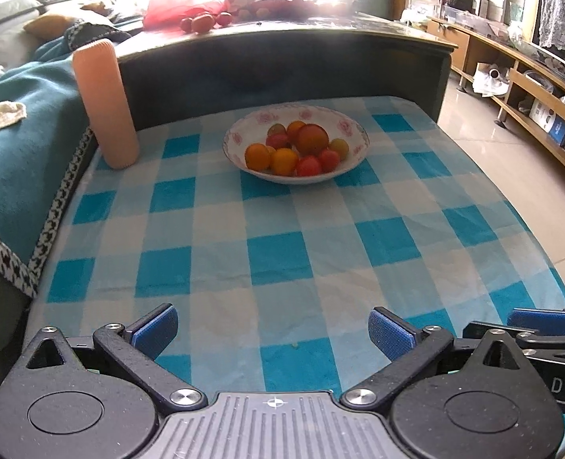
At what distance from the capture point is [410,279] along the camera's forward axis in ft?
0.836

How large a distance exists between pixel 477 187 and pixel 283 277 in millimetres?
290

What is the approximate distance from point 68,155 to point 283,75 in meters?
0.347

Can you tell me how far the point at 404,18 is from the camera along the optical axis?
5.682 ft

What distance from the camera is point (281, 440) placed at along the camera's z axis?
0.154 ft

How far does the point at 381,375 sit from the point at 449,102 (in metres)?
1.637

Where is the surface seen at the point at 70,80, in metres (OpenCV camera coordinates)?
(-0.336, -0.244, 0.341)

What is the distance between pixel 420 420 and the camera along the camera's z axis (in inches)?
1.87

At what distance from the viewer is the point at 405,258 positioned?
271 mm

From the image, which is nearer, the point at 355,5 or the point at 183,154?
the point at 183,154

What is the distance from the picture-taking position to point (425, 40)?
0.391 meters

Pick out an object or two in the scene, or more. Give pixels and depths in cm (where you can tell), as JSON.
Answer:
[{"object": "teal blanket", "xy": [10, 163]}, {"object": "dark raised ledge", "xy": [275, 67], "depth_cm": 42.0}, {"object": "tall pink ribbed cylinder", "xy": [105, 103], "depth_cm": 30.5}, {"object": "white bowl", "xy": [297, 141], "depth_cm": 35.1}, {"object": "blue-and-white checked cloth", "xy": [275, 250], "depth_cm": 28.3}, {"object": "red mesh bag", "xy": [176, 10]}]

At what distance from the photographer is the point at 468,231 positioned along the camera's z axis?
28.8cm

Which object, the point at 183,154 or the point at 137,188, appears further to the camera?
the point at 183,154

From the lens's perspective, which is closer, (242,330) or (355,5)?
(242,330)

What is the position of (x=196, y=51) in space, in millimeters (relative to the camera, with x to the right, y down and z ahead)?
(-125, -266, 372)

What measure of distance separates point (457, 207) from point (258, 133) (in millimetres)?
280

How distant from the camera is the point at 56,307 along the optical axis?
0.756ft
